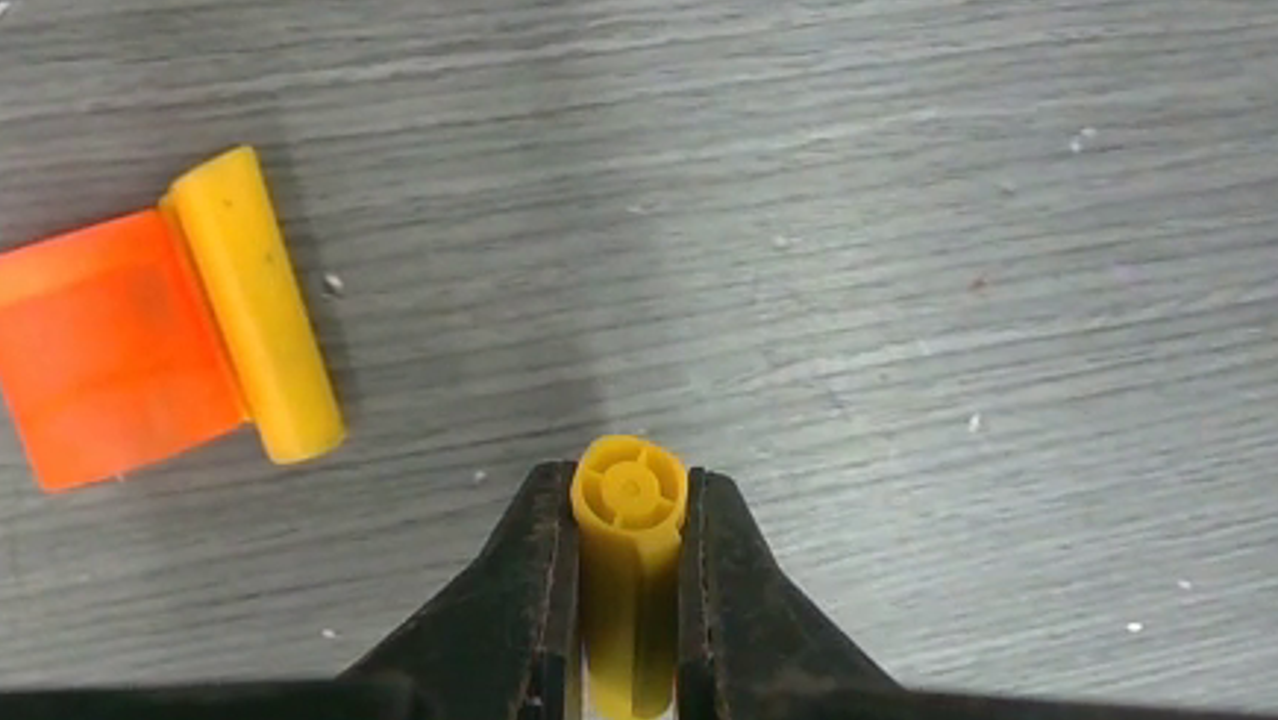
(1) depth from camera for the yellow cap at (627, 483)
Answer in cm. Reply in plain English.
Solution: Around 12.7cm.
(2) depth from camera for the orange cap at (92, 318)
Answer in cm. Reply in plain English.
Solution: Around 14.4cm.
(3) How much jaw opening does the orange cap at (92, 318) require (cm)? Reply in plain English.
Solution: Probably around 2.7cm.
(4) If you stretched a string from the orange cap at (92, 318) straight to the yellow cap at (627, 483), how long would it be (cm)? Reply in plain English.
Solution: My estimate is 7.2cm.
